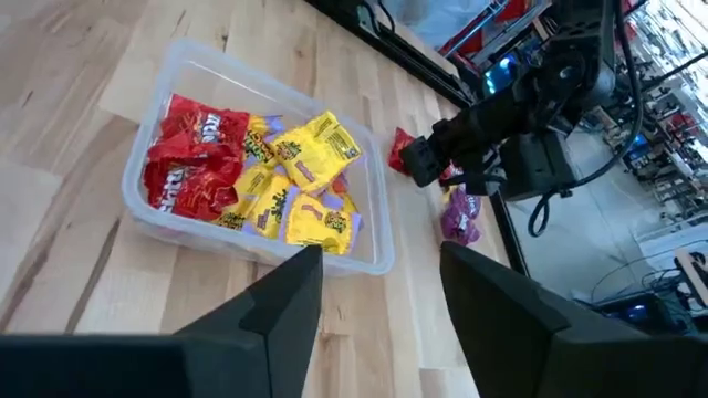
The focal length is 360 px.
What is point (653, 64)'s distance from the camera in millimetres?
3286

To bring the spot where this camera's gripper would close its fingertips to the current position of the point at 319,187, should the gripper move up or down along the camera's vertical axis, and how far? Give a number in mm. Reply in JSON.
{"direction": "up", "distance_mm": 30}

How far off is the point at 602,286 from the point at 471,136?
3343mm

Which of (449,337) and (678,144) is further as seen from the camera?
(678,144)

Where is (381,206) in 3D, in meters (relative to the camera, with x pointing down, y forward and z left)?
(0.008, 0.403, -0.032)

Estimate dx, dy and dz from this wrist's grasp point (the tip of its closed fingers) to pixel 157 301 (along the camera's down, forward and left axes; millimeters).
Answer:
(56, 153, 152)

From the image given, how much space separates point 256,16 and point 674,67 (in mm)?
4093

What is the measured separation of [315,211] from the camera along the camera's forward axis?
353 millimetres

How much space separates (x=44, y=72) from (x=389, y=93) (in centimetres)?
48.5

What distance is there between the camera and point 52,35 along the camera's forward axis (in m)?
0.307

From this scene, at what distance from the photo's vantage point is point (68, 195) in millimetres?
258

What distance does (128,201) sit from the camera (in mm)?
229

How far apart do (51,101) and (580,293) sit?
3277 mm

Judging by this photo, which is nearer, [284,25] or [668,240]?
[284,25]

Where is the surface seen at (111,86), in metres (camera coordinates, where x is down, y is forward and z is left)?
(-0.100, 0.319, 0.214)

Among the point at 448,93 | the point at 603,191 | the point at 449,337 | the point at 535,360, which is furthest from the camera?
the point at 603,191

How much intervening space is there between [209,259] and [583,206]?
4251mm

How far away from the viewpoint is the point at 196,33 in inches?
16.38

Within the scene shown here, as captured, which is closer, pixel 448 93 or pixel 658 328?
pixel 448 93

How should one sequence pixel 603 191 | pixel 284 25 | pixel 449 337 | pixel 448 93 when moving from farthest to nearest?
pixel 603 191, pixel 448 93, pixel 284 25, pixel 449 337

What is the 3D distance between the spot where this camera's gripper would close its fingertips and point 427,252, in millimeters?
400

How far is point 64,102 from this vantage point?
0.287 meters

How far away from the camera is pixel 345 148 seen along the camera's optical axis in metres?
0.389

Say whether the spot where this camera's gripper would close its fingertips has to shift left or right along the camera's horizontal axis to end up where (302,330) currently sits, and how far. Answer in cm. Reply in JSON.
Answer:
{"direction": "left", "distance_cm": 2.1}

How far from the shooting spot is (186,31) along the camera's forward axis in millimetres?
408

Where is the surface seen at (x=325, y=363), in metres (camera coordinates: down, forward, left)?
(0.147, 0.322, 0.023)

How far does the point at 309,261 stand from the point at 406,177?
1.556 feet
